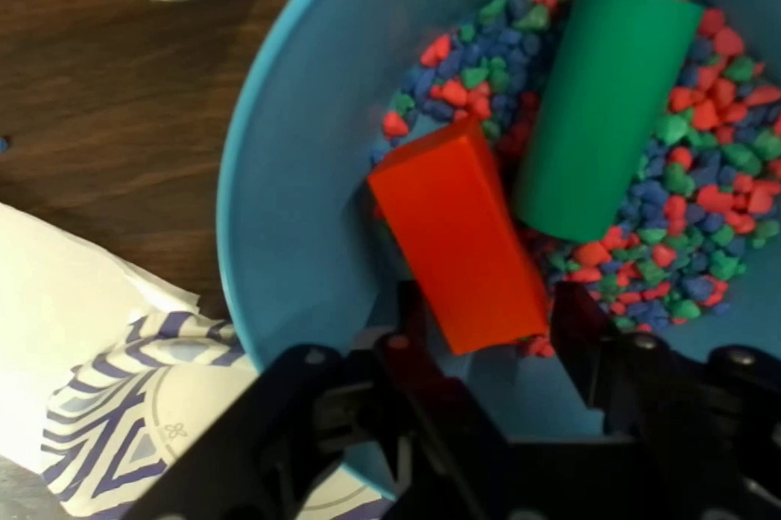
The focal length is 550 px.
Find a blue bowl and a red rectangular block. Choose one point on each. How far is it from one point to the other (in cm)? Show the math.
Blue bowl: pixel (264, 208), depth ≈ 12.7 cm
Red rectangular block: pixel (458, 238), depth ≈ 14.1 cm
Difference across the image ≈ 4.7 cm
Depth difference = 14.1 - 12.7 = 1.4 cm
Straight-line distance = √(difference across the image² + depth difference²) = √(4.7² + 1.4²) = 4.9 cm
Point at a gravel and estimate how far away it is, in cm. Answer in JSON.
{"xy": [718, 185], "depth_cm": 16.1}
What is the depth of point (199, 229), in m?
0.198
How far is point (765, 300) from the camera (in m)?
0.166
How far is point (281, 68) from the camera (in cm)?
10.5
